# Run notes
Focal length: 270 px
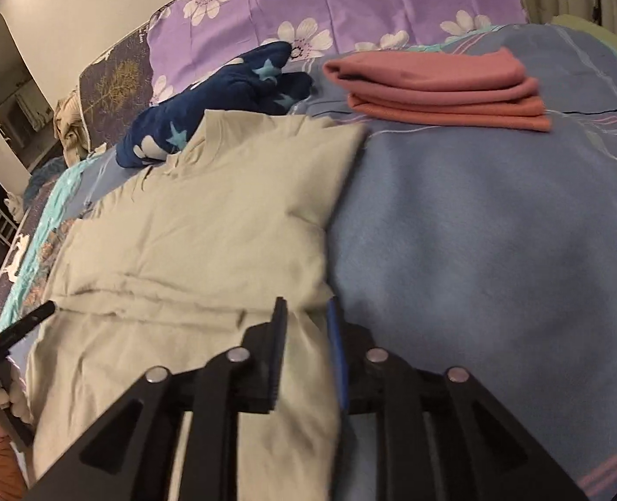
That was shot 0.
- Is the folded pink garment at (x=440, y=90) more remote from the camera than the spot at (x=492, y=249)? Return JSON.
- {"answer": true}
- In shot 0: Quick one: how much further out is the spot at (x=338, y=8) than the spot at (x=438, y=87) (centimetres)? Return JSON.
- {"answer_cm": 40}
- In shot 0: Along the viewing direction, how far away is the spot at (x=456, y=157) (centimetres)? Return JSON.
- {"answer_cm": 16}
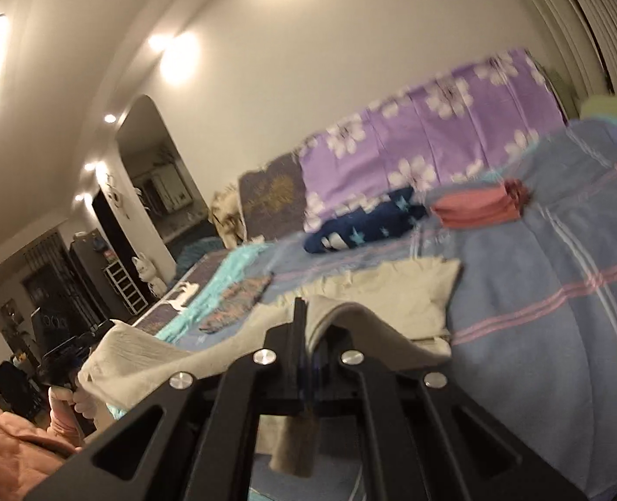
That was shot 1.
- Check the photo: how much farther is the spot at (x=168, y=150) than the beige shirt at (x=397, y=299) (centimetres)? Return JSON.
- {"answer_cm": 314}
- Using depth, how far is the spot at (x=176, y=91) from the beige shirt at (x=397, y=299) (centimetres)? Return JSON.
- {"answer_cm": 234}
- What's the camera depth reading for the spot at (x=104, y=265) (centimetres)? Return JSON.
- {"answer_cm": 367}
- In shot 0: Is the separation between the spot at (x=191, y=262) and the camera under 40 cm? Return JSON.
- {"answer": true}
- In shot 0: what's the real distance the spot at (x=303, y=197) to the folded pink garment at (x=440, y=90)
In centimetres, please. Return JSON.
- {"answer_cm": 15}
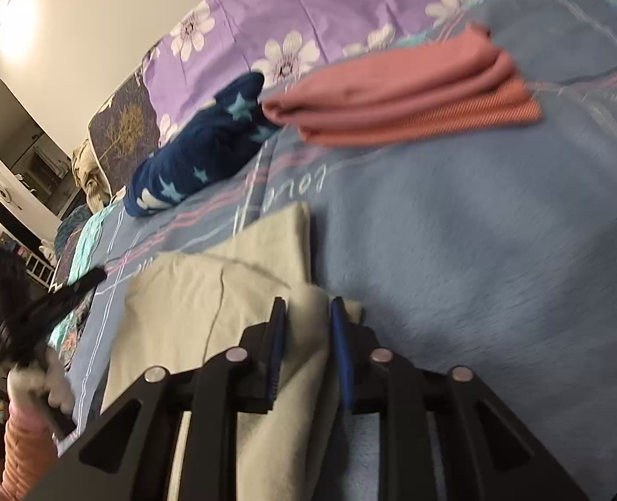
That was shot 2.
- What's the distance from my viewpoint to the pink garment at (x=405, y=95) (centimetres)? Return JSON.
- {"answer_cm": 15}
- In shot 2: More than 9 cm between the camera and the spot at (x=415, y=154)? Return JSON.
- {"answer": true}
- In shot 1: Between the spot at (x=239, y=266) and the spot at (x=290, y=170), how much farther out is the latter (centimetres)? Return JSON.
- {"answer_cm": 43}
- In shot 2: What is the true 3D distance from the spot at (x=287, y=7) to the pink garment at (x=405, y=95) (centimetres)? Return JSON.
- {"answer_cm": 79}
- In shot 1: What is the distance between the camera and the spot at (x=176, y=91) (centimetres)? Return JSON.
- {"answer_cm": 178}
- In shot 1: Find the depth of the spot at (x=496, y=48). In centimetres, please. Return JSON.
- {"answer_cm": 83}
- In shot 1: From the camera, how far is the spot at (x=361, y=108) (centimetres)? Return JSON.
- {"answer_cm": 132}
